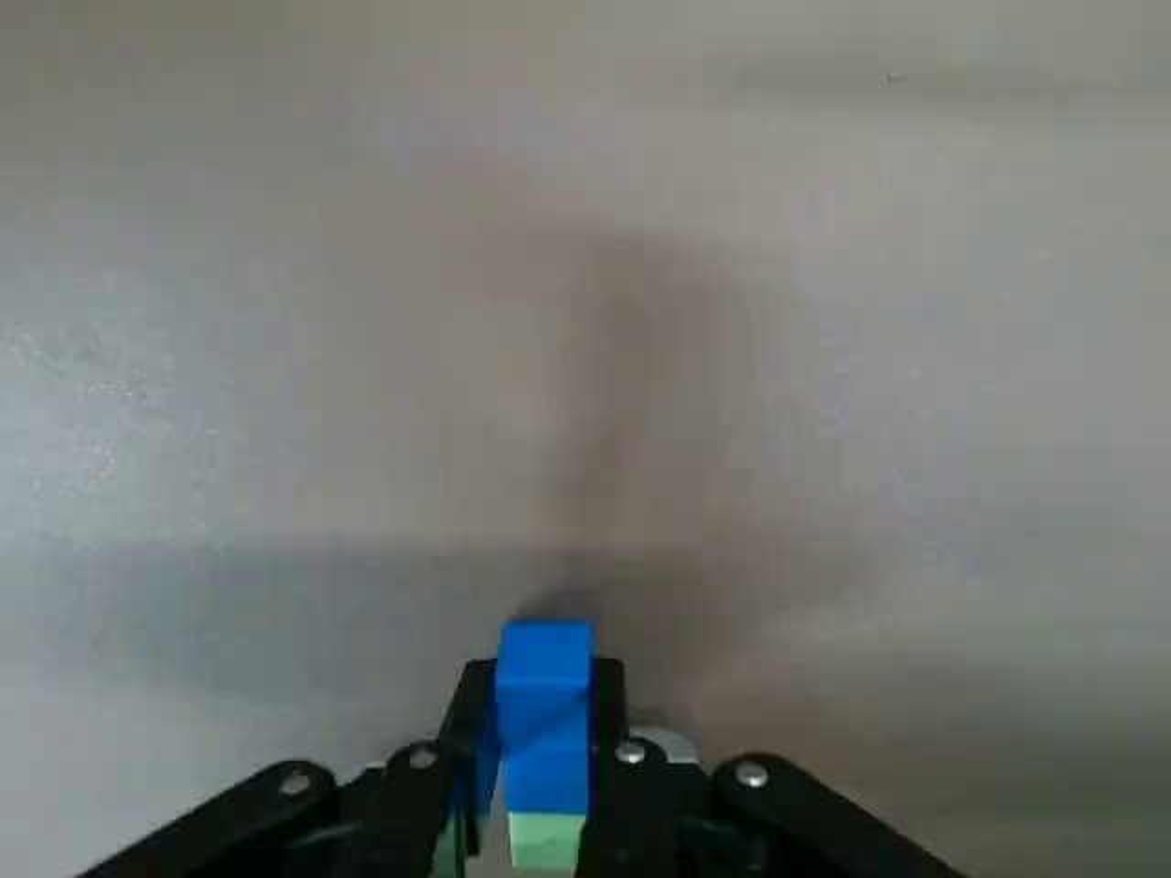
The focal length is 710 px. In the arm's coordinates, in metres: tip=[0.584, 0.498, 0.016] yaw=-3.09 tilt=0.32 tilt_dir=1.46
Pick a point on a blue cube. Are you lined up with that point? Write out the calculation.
Blue cube: pixel (544, 683)
Going straight down, the gripper lands at: (549, 690)
Error right in the picture: about 0.002 m
Error up in the picture: about 0.015 m
Picture right, in the arm's axes = (cos(yaw), sin(yaw)) = (cos(-3.09), sin(-3.09)) = (-0.999, -0.052)
Picture up, in the arm's axes = (-sin(yaw), cos(yaw)) = (0.052, -0.999)
Move = error right * picture right + error up * picture up = 0.002 * (-0.999, -0.052) + 0.015 * (0.052, -0.999) = (-0.001, -0.015) m
Goal = tip + move = (0.584, 0.498) + (-0.001, -0.015) = (0.583, 0.483) m
Distance to move = sqrt((-0.001)^2 + (-0.015)^2) = 0.015 m
Lined up (within 0.02 m)? 0.015 < 0.02, so yes
